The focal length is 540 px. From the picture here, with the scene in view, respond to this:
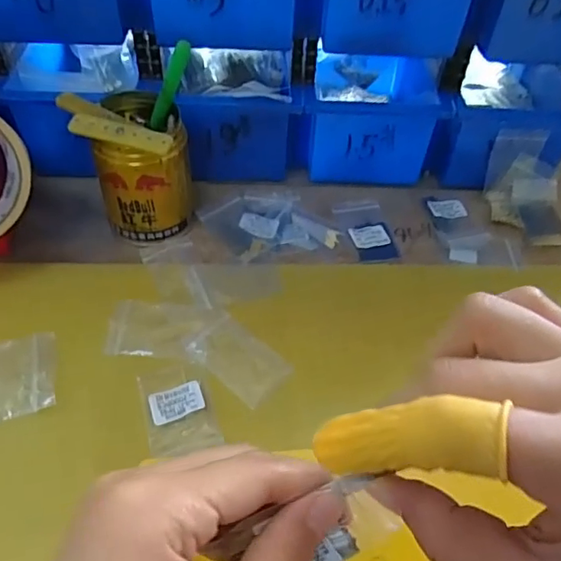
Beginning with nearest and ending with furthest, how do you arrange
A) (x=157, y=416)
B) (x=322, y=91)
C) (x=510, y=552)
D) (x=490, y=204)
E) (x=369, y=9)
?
(x=510, y=552)
(x=157, y=416)
(x=369, y=9)
(x=490, y=204)
(x=322, y=91)

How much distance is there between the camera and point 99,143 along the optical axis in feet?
1.135

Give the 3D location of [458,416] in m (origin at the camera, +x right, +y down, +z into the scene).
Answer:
(0.045, 0.035, 0.138)

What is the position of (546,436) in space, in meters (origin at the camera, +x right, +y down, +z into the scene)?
(0.064, 0.038, 0.130)

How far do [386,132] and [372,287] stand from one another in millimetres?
128

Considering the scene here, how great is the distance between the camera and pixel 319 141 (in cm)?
43.0

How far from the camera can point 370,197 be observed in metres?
0.453

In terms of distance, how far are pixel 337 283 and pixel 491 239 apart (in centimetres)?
13.8

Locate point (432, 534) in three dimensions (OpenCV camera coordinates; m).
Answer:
(0.046, 0.076, 0.161)

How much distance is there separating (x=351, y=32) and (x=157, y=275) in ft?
0.691

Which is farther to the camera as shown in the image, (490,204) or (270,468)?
(490,204)

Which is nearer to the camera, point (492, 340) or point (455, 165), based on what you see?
point (492, 340)

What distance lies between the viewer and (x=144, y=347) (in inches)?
13.33

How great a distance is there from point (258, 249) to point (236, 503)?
260 millimetres

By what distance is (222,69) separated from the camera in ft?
1.477

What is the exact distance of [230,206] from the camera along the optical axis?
1.410ft

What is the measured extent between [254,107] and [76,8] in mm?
134

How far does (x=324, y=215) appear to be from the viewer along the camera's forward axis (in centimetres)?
43.4

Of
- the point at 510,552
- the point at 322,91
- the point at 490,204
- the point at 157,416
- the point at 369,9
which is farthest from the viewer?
the point at 322,91

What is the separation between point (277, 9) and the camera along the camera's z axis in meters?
0.355

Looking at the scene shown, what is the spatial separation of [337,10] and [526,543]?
1.067 feet

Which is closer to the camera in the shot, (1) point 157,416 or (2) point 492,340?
(2) point 492,340

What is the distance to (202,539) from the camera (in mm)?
152
